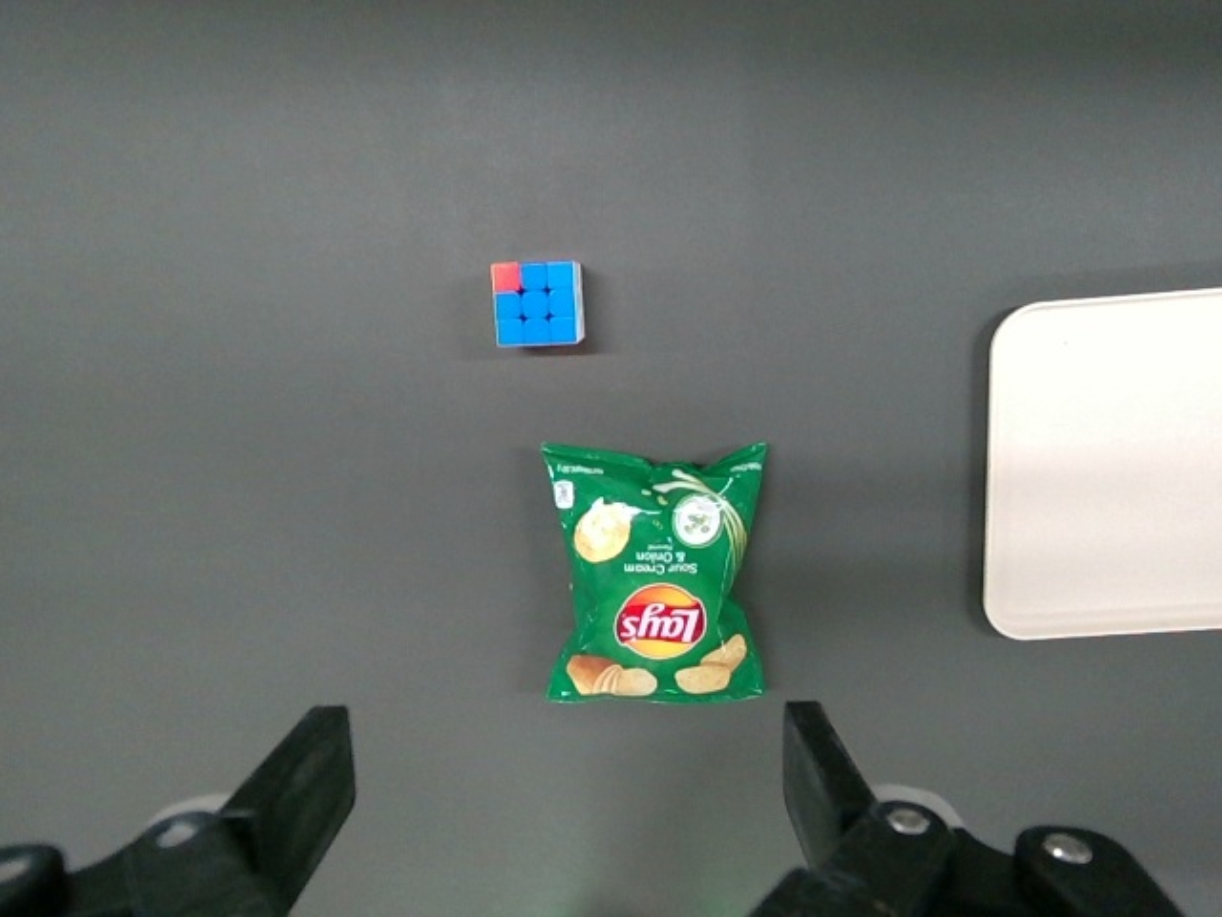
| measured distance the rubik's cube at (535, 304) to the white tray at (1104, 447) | 438 millimetres |
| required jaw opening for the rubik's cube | 59 millimetres |
